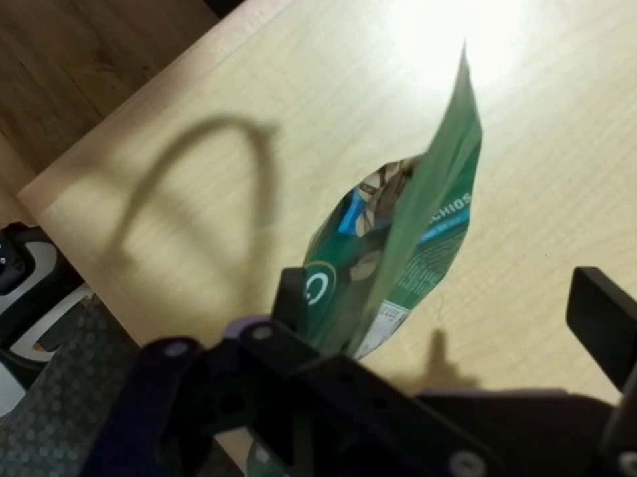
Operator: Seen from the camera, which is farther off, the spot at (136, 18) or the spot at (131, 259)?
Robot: The spot at (136, 18)
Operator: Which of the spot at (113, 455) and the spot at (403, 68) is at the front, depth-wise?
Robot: The spot at (113, 455)
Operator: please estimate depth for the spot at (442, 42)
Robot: ~31.3 cm
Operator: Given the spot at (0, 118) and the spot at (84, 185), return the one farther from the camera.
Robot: The spot at (0, 118)
